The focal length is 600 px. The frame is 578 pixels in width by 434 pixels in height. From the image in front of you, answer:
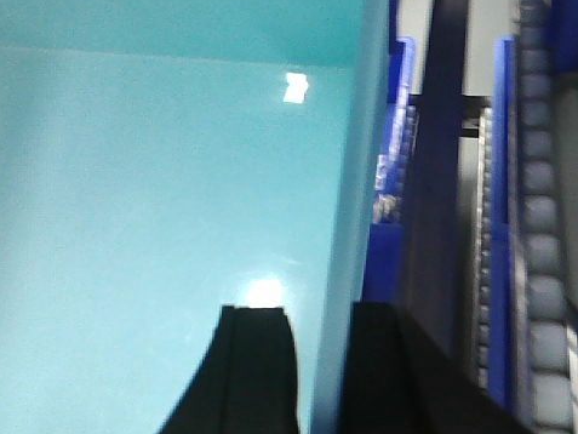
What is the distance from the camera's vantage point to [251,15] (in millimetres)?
224

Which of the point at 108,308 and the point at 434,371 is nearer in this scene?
the point at 434,371

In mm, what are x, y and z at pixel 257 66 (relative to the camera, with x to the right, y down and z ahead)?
(-12, -60, 234)

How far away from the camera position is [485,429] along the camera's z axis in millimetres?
76

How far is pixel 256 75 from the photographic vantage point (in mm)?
233

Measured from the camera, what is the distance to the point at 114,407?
0.693ft

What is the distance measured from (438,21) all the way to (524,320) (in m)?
0.29

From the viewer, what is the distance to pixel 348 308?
11.2cm

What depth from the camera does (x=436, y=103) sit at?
1.597 feet

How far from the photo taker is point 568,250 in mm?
440

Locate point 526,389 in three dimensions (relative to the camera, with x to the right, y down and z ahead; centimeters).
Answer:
(15.5, 11.2, 39.6)

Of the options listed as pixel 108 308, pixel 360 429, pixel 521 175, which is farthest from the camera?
pixel 521 175

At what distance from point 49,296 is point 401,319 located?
5.90 inches

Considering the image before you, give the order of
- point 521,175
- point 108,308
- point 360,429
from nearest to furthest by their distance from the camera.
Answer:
point 360,429 → point 108,308 → point 521,175

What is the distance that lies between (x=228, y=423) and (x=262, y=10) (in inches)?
6.96

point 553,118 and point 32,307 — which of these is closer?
point 32,307

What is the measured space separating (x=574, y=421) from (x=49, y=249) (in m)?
0.32

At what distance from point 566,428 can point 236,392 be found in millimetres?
353

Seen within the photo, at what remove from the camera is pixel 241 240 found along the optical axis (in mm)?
216

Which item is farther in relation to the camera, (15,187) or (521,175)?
(521,175)

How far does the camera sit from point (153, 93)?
232 millimetres

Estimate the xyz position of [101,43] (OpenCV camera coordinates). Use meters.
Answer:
(-0.074, -0.068, 0.235)

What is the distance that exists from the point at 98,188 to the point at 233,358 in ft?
0.47
